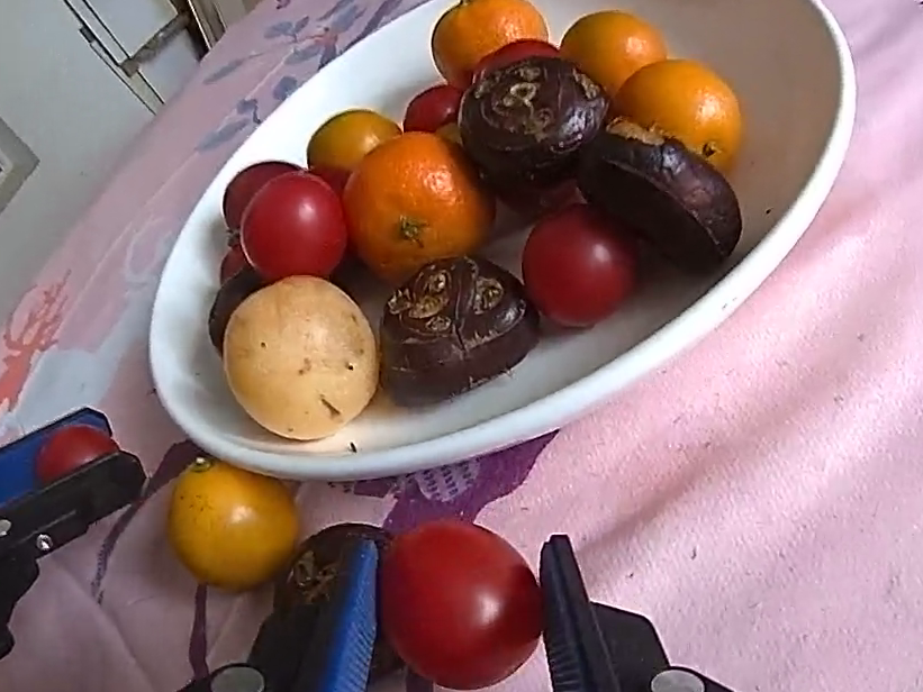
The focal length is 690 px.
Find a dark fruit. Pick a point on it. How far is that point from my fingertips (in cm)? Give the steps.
Where the fingertips would meet: pixel (466, 572), depth ~ 12.9 cm
Dark fruit: pixel (458, 322), depth ~ 17.1 cm
Ahead = object depth - fingertip depth = 17.1 - 12.9 = 4.2 cm
Right of the fingertips ~ -0.2 cm
Down from the fingertips ~ -5.1 cm
Distance = sqrt(ahead**2 + right**2 + down**2) = sqrt(4.2**2 + (-0.2)**2 + (-5.1)**2) = 6.6 cm
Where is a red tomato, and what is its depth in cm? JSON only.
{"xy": [458, 597], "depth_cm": 11.4}
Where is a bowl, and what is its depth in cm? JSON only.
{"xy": [733, 14], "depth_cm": 20.5}
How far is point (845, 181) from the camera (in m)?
0.174
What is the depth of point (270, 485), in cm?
18.2
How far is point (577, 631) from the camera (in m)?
0.091
